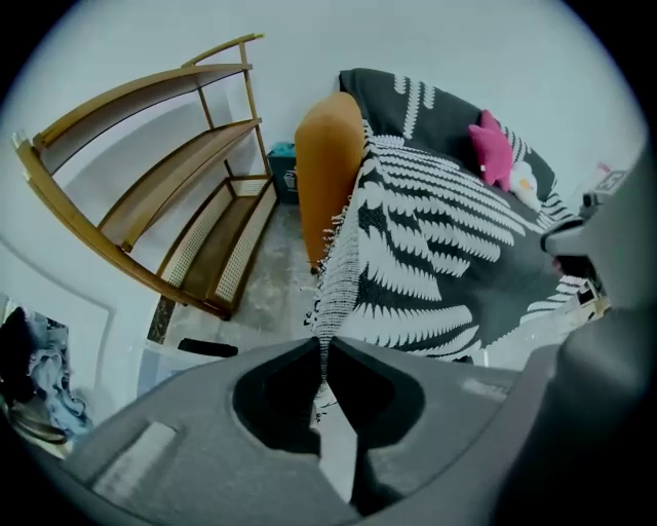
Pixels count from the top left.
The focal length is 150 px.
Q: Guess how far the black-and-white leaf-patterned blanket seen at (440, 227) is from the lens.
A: 288 millimeters
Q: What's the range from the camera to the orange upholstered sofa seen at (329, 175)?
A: 194 millimeters
